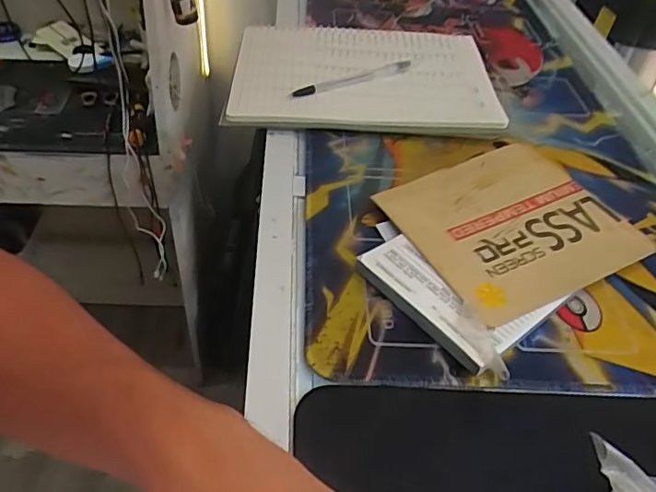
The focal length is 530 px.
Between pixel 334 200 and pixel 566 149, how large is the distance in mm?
233

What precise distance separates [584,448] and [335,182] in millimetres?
255

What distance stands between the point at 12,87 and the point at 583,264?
1.127 metres

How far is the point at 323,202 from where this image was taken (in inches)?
16.73

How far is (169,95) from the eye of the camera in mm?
951

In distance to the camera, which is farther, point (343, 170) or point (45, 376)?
point (343, 170)

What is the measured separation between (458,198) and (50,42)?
116.1cm

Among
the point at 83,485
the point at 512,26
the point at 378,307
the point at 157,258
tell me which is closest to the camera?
the point at 378,307

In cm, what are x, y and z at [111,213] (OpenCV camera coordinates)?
(-41.6, -6.3, 98.3)

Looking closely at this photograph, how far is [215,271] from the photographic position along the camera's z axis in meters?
1.202

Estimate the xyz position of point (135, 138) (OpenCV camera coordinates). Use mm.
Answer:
(-340, -190, 907)

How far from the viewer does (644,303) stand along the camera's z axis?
0.378m

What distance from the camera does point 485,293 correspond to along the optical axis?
0.358 metres

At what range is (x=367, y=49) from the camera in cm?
58.6

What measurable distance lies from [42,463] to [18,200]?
25.26 inches

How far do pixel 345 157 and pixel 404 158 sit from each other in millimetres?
52

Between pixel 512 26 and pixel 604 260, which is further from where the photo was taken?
pixel 512 26

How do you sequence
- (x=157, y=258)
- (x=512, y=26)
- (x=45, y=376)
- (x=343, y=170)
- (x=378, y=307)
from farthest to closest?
1. (x=157, y=258)
2. (x=512, y=26)
3. (x=343, y=170)
4. (x=378, y=307)
5. (x=45, y=376)

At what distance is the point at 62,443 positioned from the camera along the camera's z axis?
0.813 ft

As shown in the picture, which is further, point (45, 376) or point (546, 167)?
point (546, 167)

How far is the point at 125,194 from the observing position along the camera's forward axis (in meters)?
0.952

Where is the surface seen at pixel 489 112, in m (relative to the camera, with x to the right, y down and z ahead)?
(0.154, -0.127, 0.515)

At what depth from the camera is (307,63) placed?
548 millimetres
